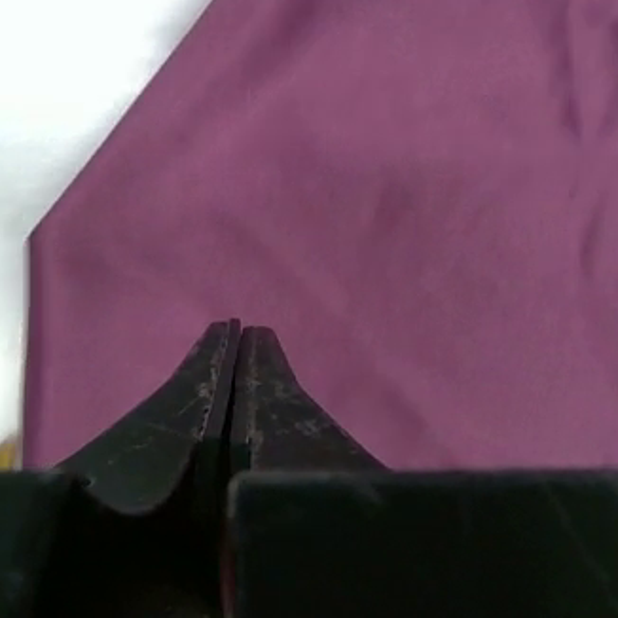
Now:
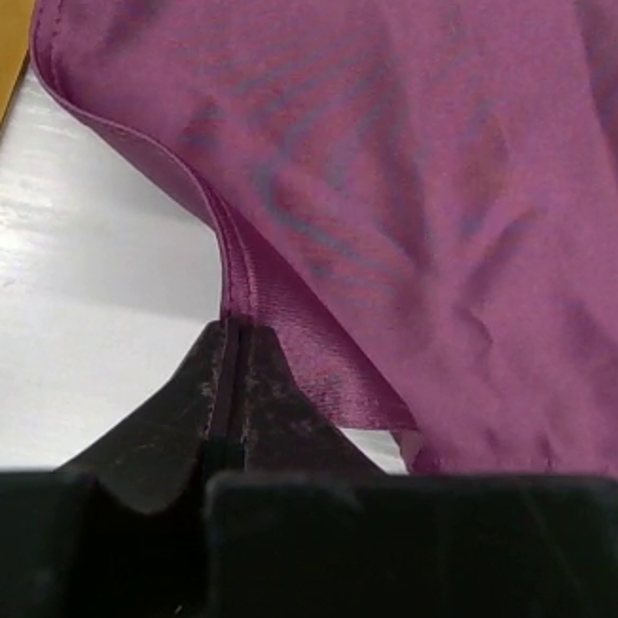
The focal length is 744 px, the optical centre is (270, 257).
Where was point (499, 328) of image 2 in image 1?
hidden
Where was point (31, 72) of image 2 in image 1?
out of view
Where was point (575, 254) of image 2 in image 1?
hidden
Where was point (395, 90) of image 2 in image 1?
hidden
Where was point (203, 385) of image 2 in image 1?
on the gripper
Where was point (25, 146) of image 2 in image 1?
out of view
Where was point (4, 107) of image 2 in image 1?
out of view
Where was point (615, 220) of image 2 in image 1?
hidden
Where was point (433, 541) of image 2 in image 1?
on the gripper
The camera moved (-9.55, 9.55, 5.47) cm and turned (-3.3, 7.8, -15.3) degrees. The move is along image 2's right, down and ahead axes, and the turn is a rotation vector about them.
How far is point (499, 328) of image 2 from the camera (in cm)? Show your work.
In image 1: hidden, so can't triangulate
Estimated depth ≈ 22.8 cm
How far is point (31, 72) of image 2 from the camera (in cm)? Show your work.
In image 1: out of view, so can't triangulate
Estimated depth ≈ 19.7 cm
